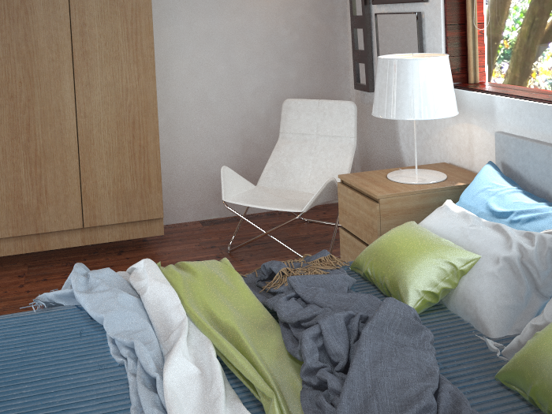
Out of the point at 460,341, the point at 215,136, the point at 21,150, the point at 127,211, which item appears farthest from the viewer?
the point at 215,136

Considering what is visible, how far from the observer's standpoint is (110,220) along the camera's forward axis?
12.6 ft

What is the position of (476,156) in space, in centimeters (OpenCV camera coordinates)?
(98, -25, 345)

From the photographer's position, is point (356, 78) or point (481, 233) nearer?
point (481, 233)

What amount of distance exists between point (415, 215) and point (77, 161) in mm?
1775

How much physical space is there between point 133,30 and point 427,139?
5.66ft

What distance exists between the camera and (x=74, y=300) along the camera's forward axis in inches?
105

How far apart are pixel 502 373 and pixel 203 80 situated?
2868 mm

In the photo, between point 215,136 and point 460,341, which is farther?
point 215,136

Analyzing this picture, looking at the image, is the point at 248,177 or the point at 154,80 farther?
the point at 248,177

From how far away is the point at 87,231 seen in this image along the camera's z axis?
3.84 metres

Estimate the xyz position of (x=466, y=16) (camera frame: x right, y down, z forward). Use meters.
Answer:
(1.00, -0.98, 3.54)

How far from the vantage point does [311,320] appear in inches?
85.6

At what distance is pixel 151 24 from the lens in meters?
3.61

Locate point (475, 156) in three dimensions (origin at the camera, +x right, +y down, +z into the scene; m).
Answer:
(0.98, -0.25, 3.46)

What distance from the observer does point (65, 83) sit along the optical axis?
3.56m

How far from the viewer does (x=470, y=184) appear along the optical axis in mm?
3089

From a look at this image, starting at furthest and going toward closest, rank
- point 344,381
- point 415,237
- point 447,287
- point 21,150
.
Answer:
1. point 21,150
2. point 415,237
3. point 447,287
4. point 344,381

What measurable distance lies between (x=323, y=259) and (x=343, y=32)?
7.43ft

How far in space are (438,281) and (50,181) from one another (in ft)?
7.06

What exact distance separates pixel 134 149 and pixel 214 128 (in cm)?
84

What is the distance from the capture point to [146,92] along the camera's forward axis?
3.70m

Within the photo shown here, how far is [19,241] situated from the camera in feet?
12.2
